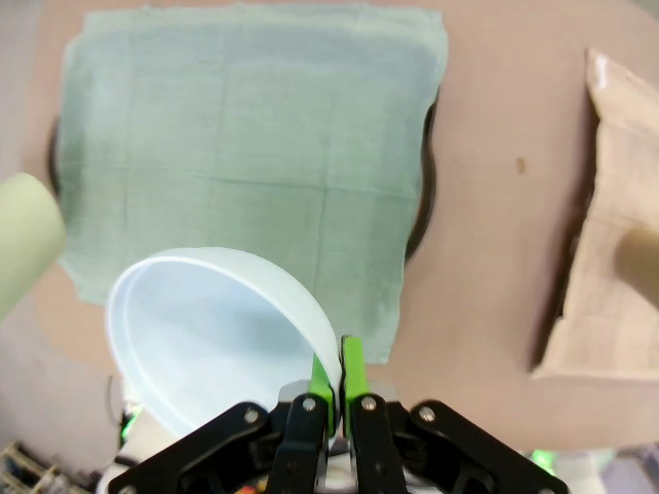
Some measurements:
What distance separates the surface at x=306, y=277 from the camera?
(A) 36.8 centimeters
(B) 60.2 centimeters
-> A
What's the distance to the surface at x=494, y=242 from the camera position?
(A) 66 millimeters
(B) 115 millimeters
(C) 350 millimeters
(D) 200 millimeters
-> C
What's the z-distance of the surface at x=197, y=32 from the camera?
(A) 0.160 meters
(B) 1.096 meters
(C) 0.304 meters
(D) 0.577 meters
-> C
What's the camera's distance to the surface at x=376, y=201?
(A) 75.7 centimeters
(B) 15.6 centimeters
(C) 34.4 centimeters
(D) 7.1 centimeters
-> C
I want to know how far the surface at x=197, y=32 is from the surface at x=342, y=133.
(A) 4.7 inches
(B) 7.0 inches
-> B
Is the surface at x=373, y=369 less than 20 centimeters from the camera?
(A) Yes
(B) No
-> B
